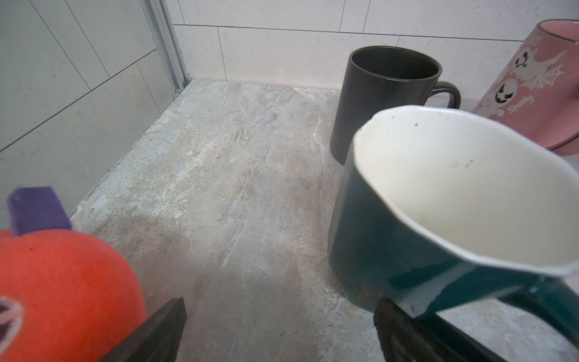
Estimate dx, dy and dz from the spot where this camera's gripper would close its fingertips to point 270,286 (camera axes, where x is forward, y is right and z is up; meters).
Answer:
(0.058, -0.009, -0.018)

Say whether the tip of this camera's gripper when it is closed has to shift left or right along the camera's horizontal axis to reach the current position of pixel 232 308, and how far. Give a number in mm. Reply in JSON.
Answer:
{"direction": "left", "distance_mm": 35}

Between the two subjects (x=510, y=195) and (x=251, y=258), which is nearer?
(x=510, y=195)

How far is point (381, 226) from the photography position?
75mm

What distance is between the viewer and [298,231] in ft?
0.594

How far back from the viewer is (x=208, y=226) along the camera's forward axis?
185 mm

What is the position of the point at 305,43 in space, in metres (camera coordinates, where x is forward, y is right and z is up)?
(0.359, 0.043, 0.243)

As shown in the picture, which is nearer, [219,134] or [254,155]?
[254,155]

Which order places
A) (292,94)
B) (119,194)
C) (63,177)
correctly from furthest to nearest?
1. (292,94)
2. (63,177)
3. (119,194)

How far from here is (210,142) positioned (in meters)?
0.259

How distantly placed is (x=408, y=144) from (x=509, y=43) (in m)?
0.406

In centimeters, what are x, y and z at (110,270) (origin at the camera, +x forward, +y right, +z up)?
(10.3, -8.7, -3.8)

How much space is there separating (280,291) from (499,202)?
0.441 ft

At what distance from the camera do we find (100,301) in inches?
3.51

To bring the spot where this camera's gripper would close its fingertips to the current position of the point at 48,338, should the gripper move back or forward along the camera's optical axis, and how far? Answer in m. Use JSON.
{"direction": "back", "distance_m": 0.024}

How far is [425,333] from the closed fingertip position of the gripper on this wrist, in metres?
0.056

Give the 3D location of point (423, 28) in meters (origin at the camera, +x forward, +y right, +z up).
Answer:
(0.324, 0.227, 0.241)

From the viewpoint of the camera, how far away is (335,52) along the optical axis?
360 mm

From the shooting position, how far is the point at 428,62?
0.190m

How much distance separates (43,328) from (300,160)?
0.695ft

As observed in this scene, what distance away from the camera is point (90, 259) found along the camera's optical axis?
0.097 metres

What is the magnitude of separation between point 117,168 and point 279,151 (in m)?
0.190

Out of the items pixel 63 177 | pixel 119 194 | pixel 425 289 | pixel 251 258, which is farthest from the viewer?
pixel 63 177

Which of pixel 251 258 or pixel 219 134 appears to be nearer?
pixel 251 258

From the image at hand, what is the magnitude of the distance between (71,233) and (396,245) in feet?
0.507

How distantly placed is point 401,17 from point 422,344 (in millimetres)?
419

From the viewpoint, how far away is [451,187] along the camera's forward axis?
0.375 ft
